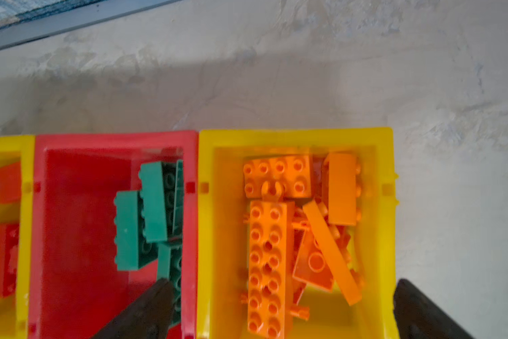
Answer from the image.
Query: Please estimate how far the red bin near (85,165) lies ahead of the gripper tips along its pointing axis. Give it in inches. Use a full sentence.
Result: Projected onto the approach axis, the distance from the fingertips to the red bin near (85,165) comes to 4.2 inches.
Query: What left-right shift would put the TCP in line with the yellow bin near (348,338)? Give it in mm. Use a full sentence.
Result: The arm's lateral step to align the jaws with the yellow bin near (348,338) is 56 millimeters right.
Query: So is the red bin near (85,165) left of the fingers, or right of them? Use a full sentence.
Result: From the hand's current position, the red bin near (85,165) is to the left.
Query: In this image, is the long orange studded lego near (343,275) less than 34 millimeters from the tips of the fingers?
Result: No.
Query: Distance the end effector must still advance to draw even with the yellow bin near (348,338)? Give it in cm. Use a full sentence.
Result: The approach depth from the fingertips to the yellow bin near (348,338) is about 4.8 centimeters.
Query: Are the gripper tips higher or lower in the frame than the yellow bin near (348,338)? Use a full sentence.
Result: In the frame, the gripper tips appear higher than the yellow bin near (348,338).
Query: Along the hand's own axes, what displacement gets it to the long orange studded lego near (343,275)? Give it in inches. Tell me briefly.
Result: Shift 1.6 inches right, 1.4 inches down and 1.6 inches forward.
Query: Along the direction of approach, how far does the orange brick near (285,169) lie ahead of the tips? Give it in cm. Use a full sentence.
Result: Moving straight along its axis, the tool tip reaches the level of the orange brick near (285,169) after 10.3 centimeters.
